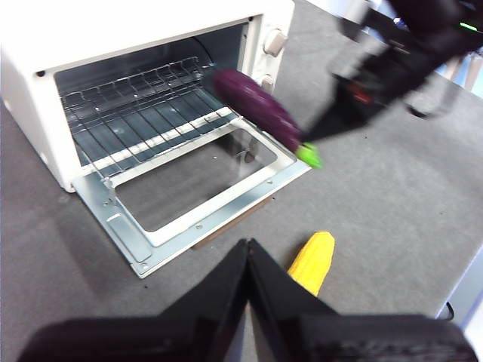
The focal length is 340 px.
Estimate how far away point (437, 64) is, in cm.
31.4
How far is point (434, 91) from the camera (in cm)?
78.5
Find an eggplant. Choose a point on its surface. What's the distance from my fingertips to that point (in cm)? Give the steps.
Where the fingertips would meet: pixel (249, 263), depth ≈ 12.3 cm
Eggplant: pixel (256, 110), depth ≈ 36.7 cm
Forward = object depth - fingertip depth = 36.7 - 12.3 = 24.4 cm
Right of the fingertips ≈ 0.9 cm
Down from the fingertips ≈ -10.6 cm
Total distance = √(forward² + right² + down²) = √(24.4² + 0.9² + (-10.6)²) = 26.6 cm
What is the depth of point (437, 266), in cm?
47.5
